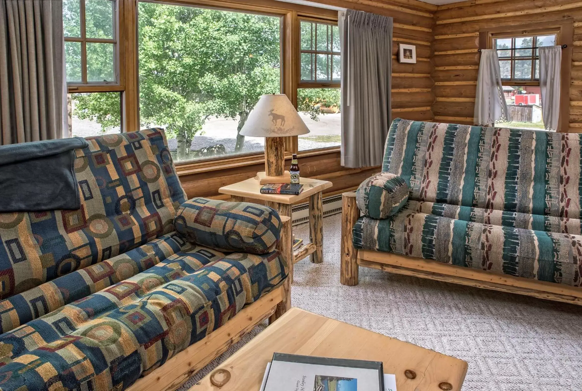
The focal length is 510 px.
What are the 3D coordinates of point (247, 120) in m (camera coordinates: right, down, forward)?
(-0.27, -0.47, 3.18)

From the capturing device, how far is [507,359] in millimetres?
2256

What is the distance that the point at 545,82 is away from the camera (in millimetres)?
5242

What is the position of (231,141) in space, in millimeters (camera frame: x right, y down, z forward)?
(-475, -432, 4082)

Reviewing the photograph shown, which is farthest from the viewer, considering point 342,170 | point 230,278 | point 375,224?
point 342,170

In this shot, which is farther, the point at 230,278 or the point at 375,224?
the point at 375,224

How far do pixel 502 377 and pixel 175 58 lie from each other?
9.19 feet

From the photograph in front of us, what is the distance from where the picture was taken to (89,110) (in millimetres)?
3143

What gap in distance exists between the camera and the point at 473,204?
10.2ft

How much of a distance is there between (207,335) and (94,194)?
83cm

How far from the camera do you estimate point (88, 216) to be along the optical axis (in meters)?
2.19

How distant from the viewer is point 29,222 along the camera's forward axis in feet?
6.51

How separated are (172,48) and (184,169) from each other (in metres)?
0.85

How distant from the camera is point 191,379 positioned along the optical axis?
218 cm

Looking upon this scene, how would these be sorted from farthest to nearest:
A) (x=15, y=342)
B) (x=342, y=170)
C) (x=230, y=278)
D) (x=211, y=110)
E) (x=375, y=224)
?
(x=342, y=170) > (x=211, y=110) > (x=375, y=224) > (x=230, y=278) > (x=15, y=342)

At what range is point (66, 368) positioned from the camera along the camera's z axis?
4.61 feet

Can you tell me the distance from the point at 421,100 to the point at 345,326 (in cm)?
475

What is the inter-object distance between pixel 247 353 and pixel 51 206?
3.56 feet

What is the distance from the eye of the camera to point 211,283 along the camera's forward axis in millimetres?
1944

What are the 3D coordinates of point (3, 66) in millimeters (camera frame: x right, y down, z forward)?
(-1432, -643, 2549)

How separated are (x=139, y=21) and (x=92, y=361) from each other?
250 centimetres

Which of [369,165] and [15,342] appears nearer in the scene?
[15,342]
